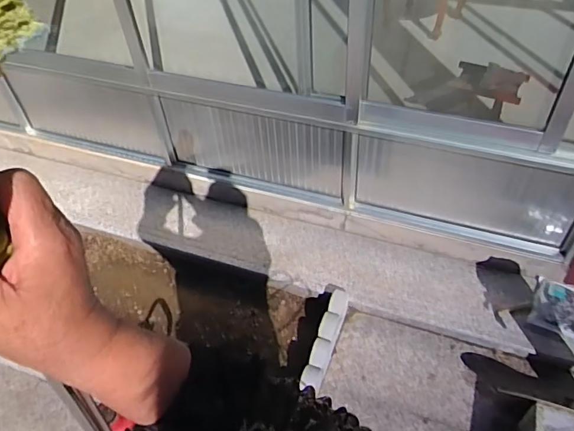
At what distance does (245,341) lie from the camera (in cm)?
160.0

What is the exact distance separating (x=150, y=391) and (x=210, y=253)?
1462mm

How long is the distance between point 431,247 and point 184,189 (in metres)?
1.03

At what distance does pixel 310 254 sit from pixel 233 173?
45.6 cm

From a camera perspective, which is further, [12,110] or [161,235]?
[12,110]

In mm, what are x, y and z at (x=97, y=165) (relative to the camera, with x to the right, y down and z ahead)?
(-833, -221, 2078)

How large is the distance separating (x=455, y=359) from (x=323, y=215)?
2.275 feet

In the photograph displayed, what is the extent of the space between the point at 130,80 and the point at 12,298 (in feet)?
5.33

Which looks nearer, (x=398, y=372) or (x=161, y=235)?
(x=398, y=372)

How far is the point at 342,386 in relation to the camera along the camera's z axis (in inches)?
57.50

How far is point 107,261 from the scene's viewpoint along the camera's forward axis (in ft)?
6.12

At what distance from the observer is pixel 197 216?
74.56 inches

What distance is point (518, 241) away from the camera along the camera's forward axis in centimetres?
153.5

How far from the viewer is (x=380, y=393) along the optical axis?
4.679 ft

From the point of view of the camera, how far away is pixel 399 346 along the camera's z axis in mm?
1532

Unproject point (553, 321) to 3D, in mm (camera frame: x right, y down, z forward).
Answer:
(841, 335, 1426)

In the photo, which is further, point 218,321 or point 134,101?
point 134,101

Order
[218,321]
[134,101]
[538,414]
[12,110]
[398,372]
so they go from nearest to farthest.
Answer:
[538,414] < [398,372] < [218,321] < [134,101] < [12,110]

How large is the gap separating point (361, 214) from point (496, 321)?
58.8 cm

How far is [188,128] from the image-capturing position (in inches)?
70.54

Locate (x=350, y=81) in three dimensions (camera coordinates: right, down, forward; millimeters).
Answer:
(194, -406, 1395)

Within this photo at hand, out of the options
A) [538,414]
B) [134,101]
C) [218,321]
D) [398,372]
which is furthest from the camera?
[134,101]

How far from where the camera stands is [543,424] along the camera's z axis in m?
1.22
